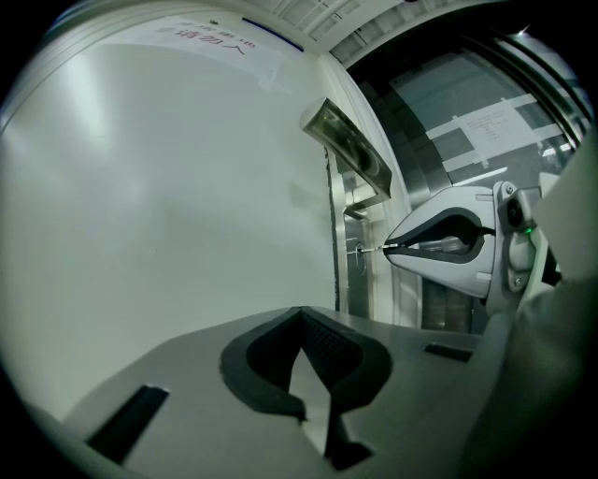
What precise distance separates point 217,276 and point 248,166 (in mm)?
87

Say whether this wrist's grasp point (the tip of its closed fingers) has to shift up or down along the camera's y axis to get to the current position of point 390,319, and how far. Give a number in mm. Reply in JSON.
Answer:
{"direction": "down", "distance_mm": 60}

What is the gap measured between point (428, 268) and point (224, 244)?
0.163 meters

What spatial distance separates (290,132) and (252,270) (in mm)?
158

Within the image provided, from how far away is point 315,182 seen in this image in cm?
15.3

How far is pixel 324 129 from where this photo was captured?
0.074m

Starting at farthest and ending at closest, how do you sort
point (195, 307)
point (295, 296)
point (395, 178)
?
point (395, 178) > point (295, 296) > point (195, 307)

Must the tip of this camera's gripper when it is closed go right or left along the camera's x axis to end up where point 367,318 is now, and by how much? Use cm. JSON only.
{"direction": "right", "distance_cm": 7.8}

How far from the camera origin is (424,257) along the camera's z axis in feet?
0.330

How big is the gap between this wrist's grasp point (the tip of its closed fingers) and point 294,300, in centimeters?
1.2

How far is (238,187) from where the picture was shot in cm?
9.7

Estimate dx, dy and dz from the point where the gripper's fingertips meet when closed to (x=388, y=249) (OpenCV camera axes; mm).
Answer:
(81, -43, 18)

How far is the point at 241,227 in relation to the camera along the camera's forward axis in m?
0.094

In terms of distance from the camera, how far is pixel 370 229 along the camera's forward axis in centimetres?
18.9

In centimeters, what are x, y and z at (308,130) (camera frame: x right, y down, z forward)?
(0.6, -6.6, 7.4)

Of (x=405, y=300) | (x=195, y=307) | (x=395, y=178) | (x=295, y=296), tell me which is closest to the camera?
(x=195, y=307)

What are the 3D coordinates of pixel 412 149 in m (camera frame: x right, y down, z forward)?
(0.438, -0.349, 0.406)

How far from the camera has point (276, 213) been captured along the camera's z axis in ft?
0.375

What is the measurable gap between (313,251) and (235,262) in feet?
0.233

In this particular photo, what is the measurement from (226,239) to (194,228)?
2.1 centimetres

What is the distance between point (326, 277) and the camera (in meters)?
0.137

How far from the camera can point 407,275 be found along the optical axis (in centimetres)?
19.0

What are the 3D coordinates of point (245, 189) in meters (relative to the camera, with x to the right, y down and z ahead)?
(-0.042, -0.038, 0.101)

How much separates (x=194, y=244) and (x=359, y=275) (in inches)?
6.18

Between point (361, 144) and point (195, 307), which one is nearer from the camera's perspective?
point (195, 307)
